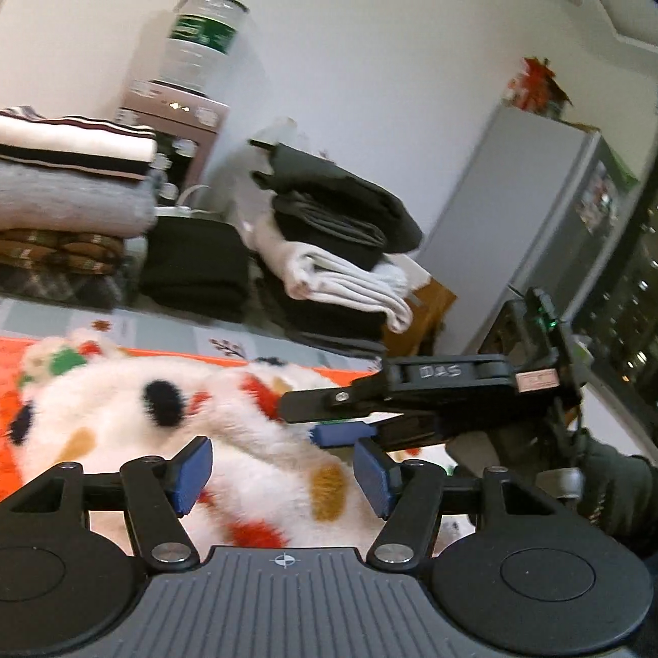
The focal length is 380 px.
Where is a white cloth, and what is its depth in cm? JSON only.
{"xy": [316, 275], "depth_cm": 63.9}
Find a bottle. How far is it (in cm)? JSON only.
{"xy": [203, 30], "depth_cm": 68.3}
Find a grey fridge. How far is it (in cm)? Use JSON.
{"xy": [530, 215], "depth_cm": 112.5}
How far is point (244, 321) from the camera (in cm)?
68.6
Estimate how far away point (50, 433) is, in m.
0.219
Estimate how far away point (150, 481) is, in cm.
8.8
